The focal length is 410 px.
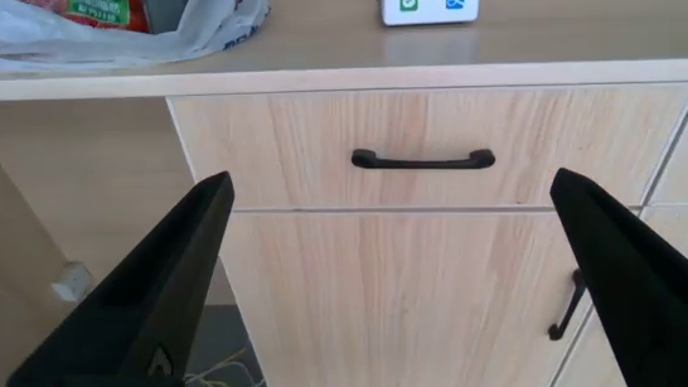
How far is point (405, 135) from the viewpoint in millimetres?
348

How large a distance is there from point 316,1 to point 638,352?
473 mm

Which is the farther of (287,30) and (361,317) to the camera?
(361,317)

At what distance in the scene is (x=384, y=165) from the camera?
356mm

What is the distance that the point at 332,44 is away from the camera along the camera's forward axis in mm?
359

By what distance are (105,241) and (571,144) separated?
44.66 inches

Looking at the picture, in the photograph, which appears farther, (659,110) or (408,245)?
(408,245)

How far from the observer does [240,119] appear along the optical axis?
0.34m

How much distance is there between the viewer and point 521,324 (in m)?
0.51

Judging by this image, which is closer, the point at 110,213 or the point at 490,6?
the point at 490,6

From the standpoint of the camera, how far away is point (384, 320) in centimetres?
51.8

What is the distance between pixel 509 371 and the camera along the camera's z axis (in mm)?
578

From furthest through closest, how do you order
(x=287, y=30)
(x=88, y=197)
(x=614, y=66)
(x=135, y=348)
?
(x=88, y=197)
(x=287, y=30)
(x=614, y=66)
(x=135, y=348)

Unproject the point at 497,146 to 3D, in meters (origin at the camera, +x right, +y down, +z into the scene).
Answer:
(0.132, -0.040, 0.350)

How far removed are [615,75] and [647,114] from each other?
2.16 inches

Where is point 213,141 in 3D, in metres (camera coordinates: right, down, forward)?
(-0.112, -0.044, 0.361)

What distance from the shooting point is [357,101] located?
0.33 m

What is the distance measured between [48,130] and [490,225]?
36.71 inches

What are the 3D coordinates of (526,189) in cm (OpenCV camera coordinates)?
(17.1, -0.3, 37.8)

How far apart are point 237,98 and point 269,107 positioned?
0.03 meters

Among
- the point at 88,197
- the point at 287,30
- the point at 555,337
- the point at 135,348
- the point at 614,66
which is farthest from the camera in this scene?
the point at 88,197

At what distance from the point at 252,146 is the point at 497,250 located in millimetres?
273

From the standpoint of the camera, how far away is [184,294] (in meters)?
0.09
